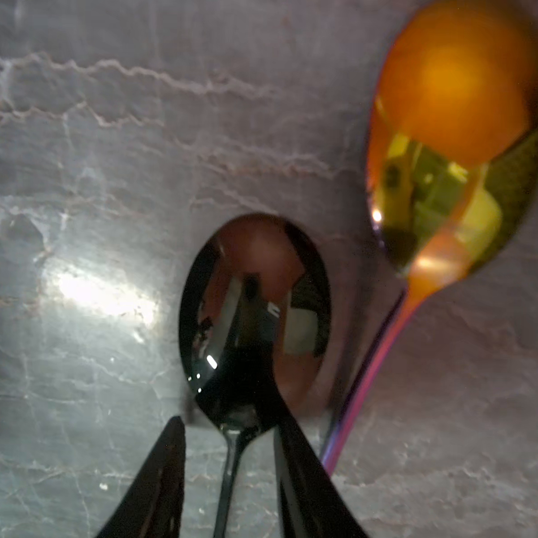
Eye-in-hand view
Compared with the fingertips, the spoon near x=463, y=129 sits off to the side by 0.045 m to the right.
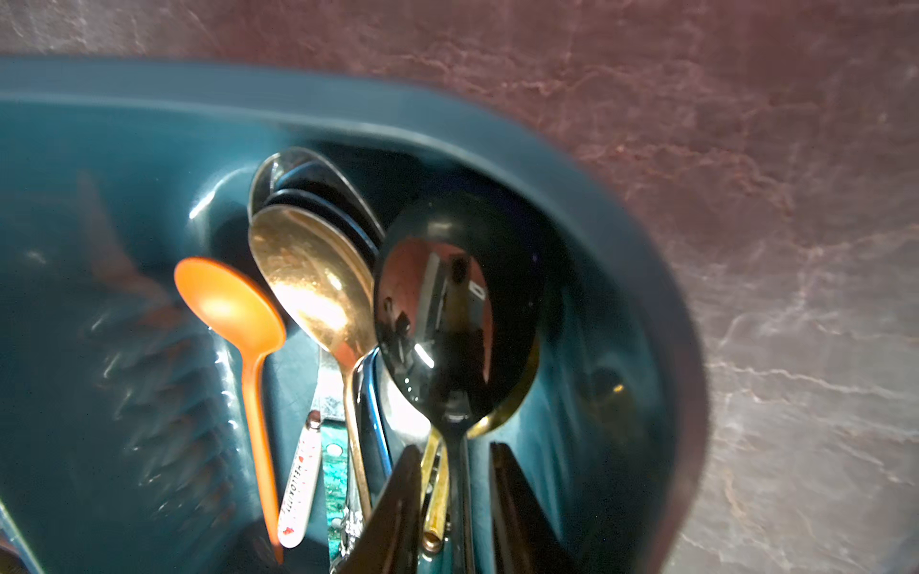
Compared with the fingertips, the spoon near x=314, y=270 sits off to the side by 0.038 m to the left.
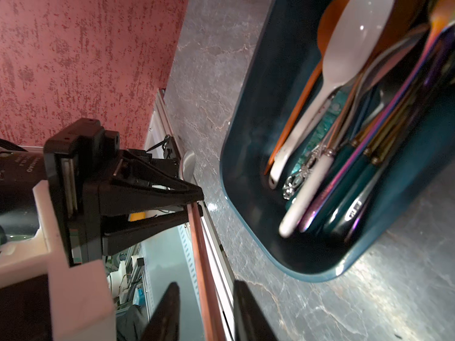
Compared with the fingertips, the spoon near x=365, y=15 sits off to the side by 0.118 m to the right.
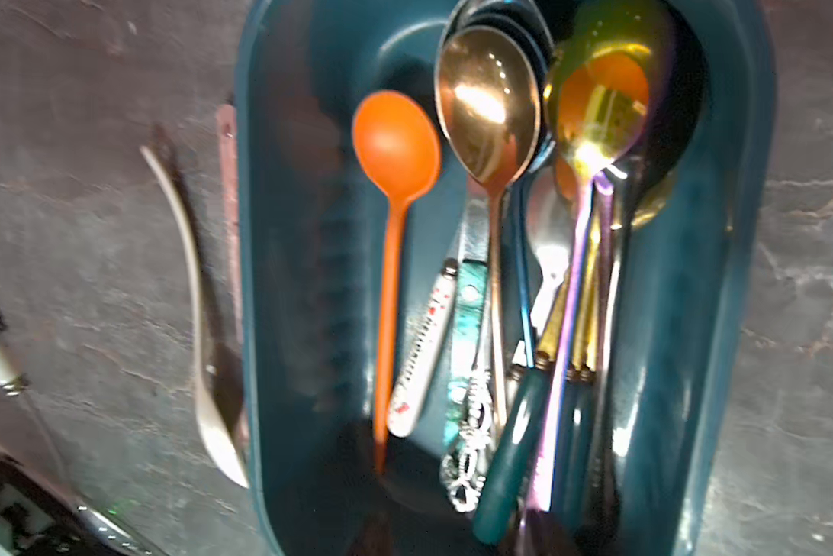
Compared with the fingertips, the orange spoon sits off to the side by 0.026 m to the left.
